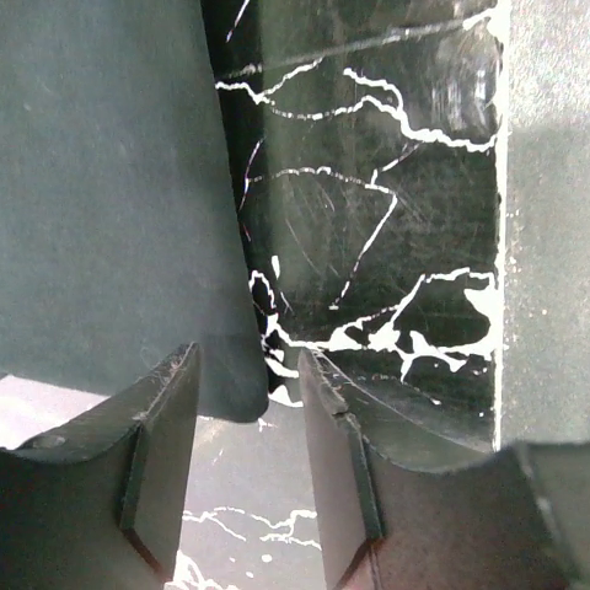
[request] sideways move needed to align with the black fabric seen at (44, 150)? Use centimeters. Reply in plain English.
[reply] I'd say 8 centimeters to the left.
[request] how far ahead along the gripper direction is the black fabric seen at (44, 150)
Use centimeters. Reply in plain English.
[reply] 7 centimeters.
